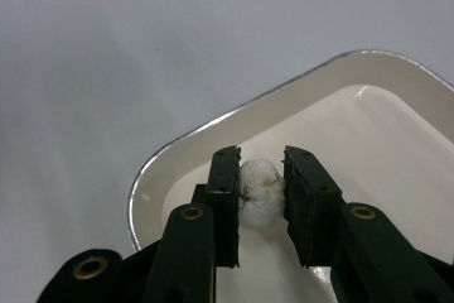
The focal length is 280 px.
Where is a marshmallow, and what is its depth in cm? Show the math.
Position in the image: (261, 193)
Edges: (261, 159), (261, 227)
Size in pixels = 227 − 159 = 68 px
True size ≈ 2.2 cm
Distance from the camera = focal length × true size / size in pixels = 280 × 2.2 / 68 = 9.1 cm
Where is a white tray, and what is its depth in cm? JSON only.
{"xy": [160, 166], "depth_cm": 11.6}
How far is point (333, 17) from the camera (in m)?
0.18
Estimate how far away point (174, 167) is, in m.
0.12
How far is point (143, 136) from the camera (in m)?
0.14
